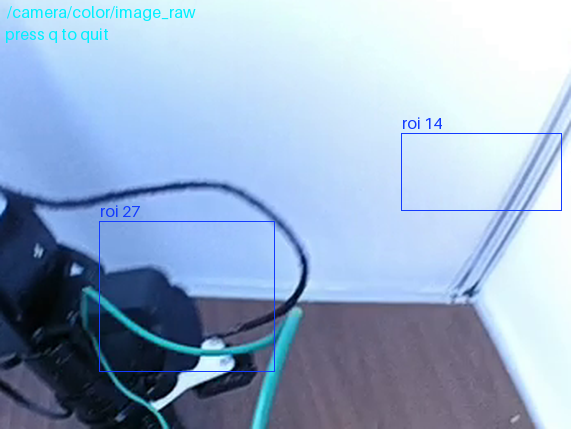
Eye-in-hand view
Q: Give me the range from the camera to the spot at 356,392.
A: 611mm
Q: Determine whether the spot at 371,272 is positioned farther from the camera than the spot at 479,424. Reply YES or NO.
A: YES
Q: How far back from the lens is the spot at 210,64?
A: 534mm
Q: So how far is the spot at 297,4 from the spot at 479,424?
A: 517mm
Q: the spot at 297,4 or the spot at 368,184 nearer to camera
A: the spot at 297,4
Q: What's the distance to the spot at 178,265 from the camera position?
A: 692mm
